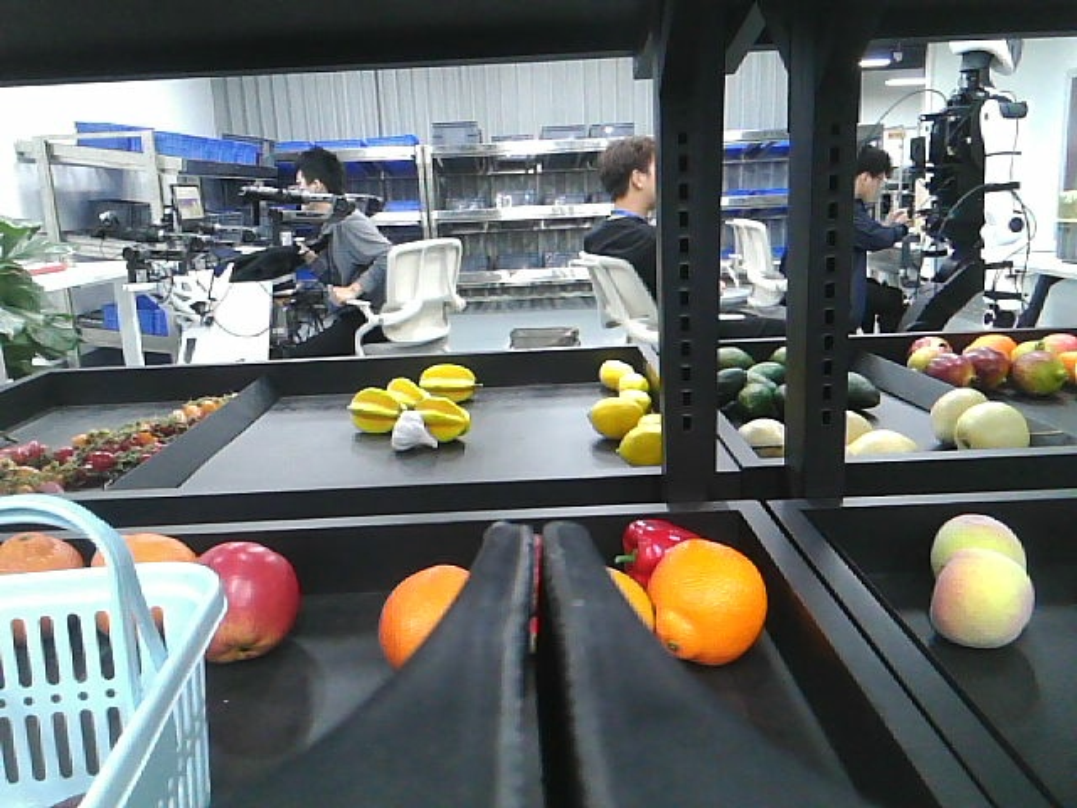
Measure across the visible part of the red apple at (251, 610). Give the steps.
Real size ≈ 9.4 cm
Edges: (247, 543), (255, 657)
Size in pixels = √((255 − 247)² + (657 − 543)²) = 114 px
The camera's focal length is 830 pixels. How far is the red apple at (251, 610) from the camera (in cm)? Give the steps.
Depth = focal length × real size ÷ size in pixels = 830 × 9.4 ÷ 114 = 68.4 cm
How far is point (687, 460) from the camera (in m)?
0.834
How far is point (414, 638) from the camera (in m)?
0.624
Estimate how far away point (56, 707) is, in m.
0.532
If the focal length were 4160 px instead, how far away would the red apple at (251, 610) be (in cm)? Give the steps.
Depth = focal length × real size ÷ size in pixels = 4160 × 9.4 ÷ 114 = 343.0 cm
